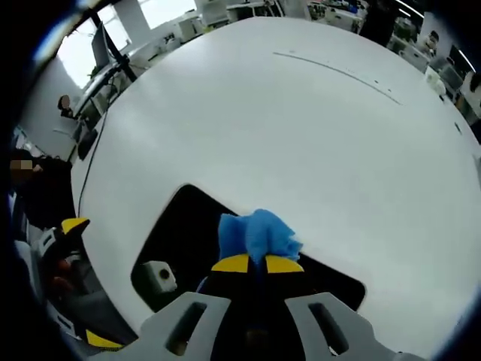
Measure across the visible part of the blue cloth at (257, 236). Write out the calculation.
Actual size ≈ 5.9 cm
Opposite edges: (218, 239), (293, 234)
Size in the image = sqrt((293 - 218)^2 + (239 - 234)^2) = 75 px
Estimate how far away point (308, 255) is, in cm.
13.0
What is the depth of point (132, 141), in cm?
22.6
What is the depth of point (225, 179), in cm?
17.0
